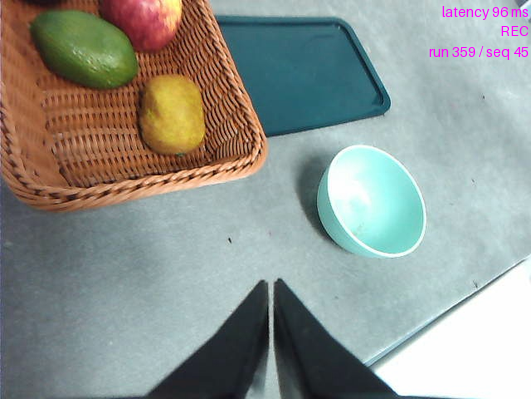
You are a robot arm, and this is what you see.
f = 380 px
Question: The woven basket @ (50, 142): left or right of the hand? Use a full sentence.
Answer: To line up with the woven basket @ (50, 142), the gripper must shift left.

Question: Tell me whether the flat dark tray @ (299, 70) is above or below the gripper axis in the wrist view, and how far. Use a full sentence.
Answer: In the gripper's frame, the flat dark tray @ (299, 70) sits relative to its pointing line, up or down, at 5.7 cm up.

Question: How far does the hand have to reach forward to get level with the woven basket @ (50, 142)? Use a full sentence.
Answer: Looking down the gripper's axis, the fingertips are behind the woven basket @ (50, 142) by 19.6 cm.

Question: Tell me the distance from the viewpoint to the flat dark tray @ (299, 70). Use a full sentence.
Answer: The z-distance from the camera to the flat dark tray @ (299, 70) is 47.8 cm.

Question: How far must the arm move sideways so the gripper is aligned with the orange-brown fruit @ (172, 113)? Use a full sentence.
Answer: Compared with the fingertips, the orange-brown fruit @ (172, 113) sits off to the side by 8.4 cm to the left.

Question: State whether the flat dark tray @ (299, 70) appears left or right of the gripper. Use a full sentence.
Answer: The flat dark tray @ (299, 70) is positioned to the gripper's right.

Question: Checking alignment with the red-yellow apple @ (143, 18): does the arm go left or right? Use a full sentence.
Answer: To reach the red-yellow apple @ (143, 18), the hand has to go left.

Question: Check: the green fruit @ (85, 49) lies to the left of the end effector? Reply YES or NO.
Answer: YES.

